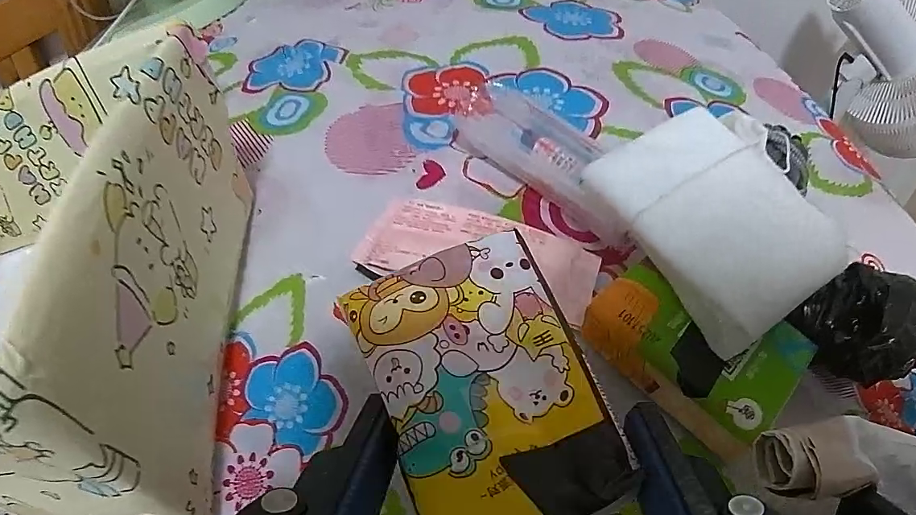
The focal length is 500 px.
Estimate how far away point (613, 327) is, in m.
0.154
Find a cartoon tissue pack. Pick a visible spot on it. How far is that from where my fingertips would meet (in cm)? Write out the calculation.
Where the fingertips would meet: pixel (507, 408), depth ~ 13.1 cm
Cartoon tissue pack: pixel (509, 446), depth ~ 9.7 cm
Ahead = object depth - fingertip depth = 9.7 - 13.1 = -3.4 cm
Right of the fingertips ~ 0.1 cm
Down from the fingertips ~ -0.1 cm
Total distance = sqrt(ahead**2 + right**2 + down**2) = sqrt((-3.4)**2 + 0.1**2 + (-0.1)**2) = 3.4 cm
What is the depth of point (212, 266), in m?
0.154
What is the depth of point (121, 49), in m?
0.131
